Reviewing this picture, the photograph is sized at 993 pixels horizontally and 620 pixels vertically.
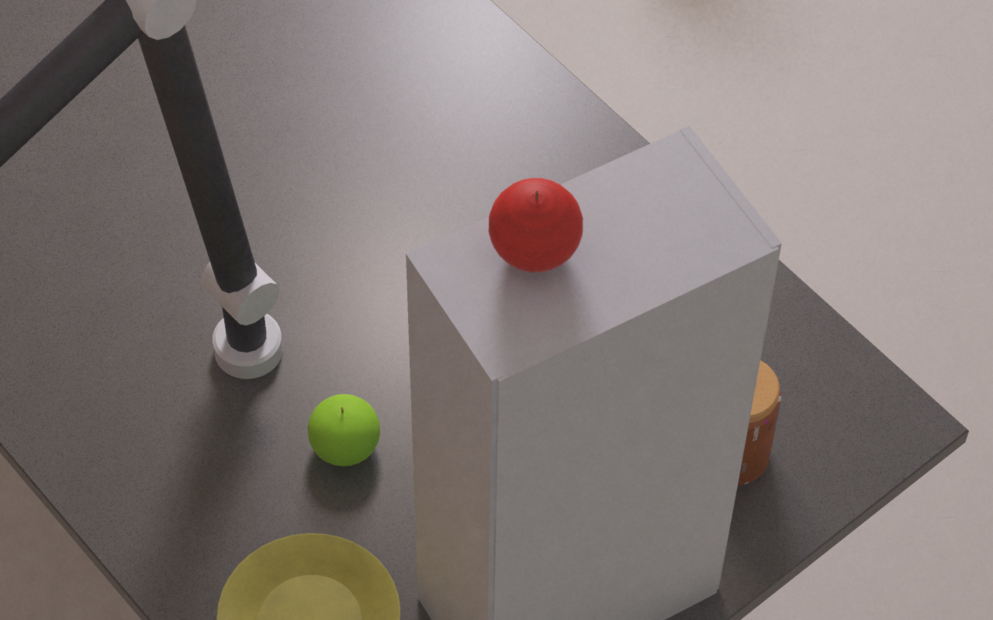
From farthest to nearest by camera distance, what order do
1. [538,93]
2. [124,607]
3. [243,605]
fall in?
1. [124,607]
2. [538,93]
3. [243,605]

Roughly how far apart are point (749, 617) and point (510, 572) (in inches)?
53.92

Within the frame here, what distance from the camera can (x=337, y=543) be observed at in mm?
2717

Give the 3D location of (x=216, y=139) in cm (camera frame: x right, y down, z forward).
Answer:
(-29.0, -17.6, 250.9)

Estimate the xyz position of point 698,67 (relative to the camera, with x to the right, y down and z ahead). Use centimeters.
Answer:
(35.8, -43.1, 430.1)

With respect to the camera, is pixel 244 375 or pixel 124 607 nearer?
pixel 244 375

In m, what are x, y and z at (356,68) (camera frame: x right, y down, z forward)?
(-0.181, -0.312, 3.133)

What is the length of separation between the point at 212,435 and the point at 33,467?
20.7 cm

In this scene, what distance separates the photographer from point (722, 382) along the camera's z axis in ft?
7.587

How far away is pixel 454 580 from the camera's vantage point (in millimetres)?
2510

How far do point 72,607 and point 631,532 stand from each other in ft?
4.810

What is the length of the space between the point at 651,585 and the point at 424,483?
11.89 inches

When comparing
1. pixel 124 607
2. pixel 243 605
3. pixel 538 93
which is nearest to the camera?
pixel 243 605

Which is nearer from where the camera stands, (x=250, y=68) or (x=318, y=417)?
(x=318, y=417)

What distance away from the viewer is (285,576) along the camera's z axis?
2709 mm

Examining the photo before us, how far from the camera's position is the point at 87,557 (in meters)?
3.734

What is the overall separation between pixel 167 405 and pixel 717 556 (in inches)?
26.67

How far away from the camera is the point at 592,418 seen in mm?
2227

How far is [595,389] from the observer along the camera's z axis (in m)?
2.187

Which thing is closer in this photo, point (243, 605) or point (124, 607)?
point (243, 605)

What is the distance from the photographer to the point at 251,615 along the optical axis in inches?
105.49

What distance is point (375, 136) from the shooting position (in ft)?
10.075

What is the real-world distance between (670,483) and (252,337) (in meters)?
0.621
